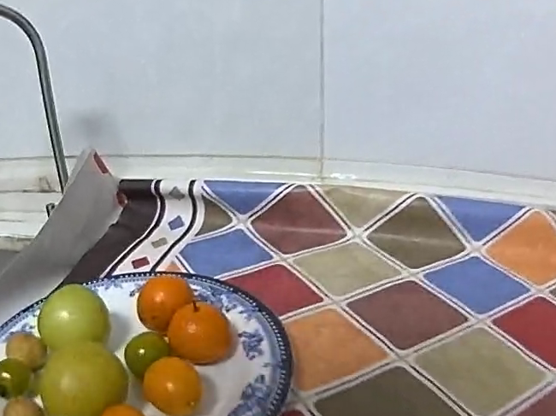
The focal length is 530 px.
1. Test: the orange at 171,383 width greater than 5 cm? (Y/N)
N
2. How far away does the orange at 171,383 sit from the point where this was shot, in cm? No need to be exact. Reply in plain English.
Looking through the camera, the orange at 171,383 is about 29 cm away.
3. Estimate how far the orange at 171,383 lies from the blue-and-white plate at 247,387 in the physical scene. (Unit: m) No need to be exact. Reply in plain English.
The real-world distance between the blue-and-white plate at 247,387 and the orange at 171,383 is approximately 0.05 m.
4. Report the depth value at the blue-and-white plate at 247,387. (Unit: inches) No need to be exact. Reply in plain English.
Relative to the camera, the blue-and-white plate at 247,387 sits at a depth of 12 in.
